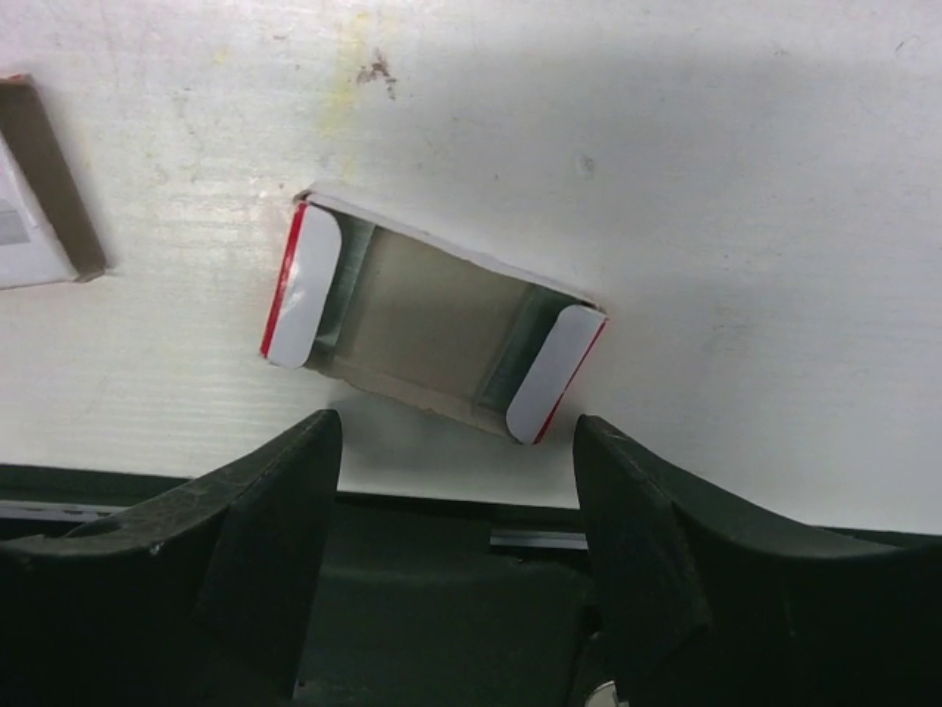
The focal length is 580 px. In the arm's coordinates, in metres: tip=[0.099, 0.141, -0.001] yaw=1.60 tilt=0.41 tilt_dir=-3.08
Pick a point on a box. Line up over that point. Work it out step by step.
Box: pixel (430, 324)
Spot straight below the gripper: (456, 424)
Error right in the picture ≈ -0.006 m
Error up in the picture ≈ 0.029 m
Picture right, in the arm's axes = (cos(yaw), sin(yaw)) = (cos(1.60), sin(1.60)) = (-0.029, 1.000)
Picture up, in the arm's axes = (-sin(yaw), cos(yaw)) = (-1.000, -0.029)
Move = error right · picture right + error up · picture up = -0.006 · (-0.029, 1.000) + 0.029 · (-1.000, -0.029) = (-0.029, -0.007) m
New position = tip + move = (0.099, 0.141) + (-0.029, -0.007) = (0.070, 0.134) m
Length of the move = √((-0.029)² + (-0.007)²) = 0.030 m
Lined up before the move (within 0.02 m)? 0.030 ≥ 0.02, so no
